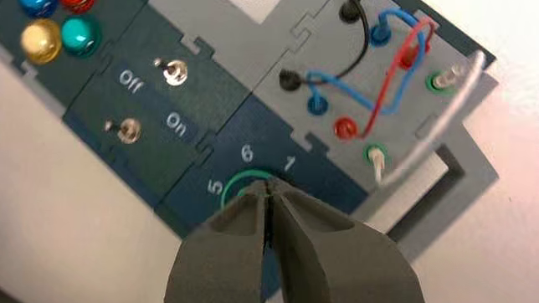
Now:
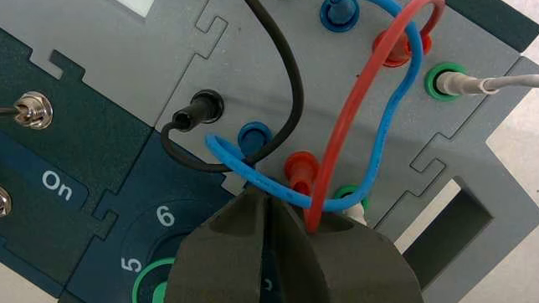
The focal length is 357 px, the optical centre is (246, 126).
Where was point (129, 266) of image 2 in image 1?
[213, 187]
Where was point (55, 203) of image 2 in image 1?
[171, 137]
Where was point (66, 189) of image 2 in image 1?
[182, 127]
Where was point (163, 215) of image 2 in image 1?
[246, 153]
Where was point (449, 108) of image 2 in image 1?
[440, 98]
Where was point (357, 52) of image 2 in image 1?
[387, 59]
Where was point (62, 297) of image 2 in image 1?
[158, 208]
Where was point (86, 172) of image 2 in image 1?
[199, 117]
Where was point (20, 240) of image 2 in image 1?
[138, 162]
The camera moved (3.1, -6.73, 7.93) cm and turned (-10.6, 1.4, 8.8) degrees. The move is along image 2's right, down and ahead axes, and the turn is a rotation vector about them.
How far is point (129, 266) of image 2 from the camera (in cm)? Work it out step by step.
In image 1: (213, 187)
Lens distortion: small
Corrected for the turn = (213, 187) rotated by (10.6, -1.4, -8.8) degrees = (209, 126)
Disparity in y = 126 − 266 = -140 px
Pixels from centre = 126 − 126 = 0 px
Depth = (focal length × move down − pixels from centre × move ahead) / disparity = (357 × (-6.73) − 0 × 7.93) / (-140) = (-2402.61 − 0) / (-140) = -2402.61 / (-140) = 17.2 cm
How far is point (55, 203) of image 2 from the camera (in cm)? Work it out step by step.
In image 1: (171, 137)
Lens distortion: small
Corrected for the turn = (171, 137) rotated by (10.6, -1.4, -8.8) degrees = (159, 83)
Disparity in y = 83 − 203 = -120 px
Pixels from centre = 83 − 126 = -43 px
Depth = (focal length × move down − pixels from centre × move ahead) / disparity = (357 × (-6.73) − (-43) × 7.93) / (-120) = (-2402.61 − (-340.99)) / (-120) = -2061.62 / (-120) = 17.2 cm
